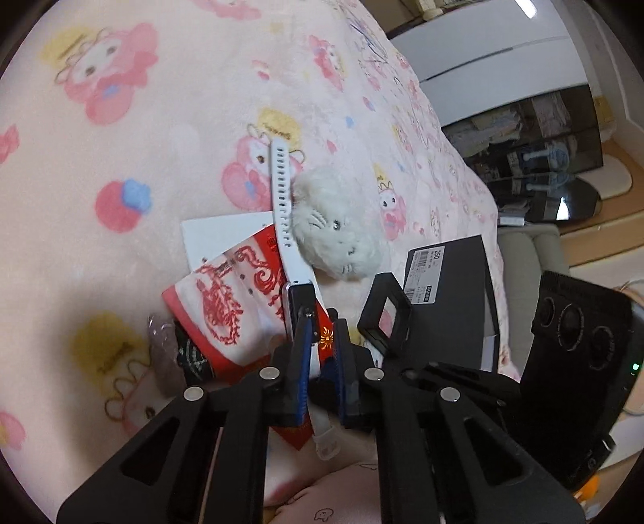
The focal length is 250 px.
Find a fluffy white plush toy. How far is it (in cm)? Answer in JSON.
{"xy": [338, 238], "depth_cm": 16.5}
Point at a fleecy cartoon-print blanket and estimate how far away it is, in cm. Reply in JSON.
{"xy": [121, 181], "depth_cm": 8.8}
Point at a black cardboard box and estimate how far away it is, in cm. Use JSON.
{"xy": [447, 298], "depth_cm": 25.0}
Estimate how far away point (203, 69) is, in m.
0.12
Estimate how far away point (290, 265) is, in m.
0.16
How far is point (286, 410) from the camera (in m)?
0.06
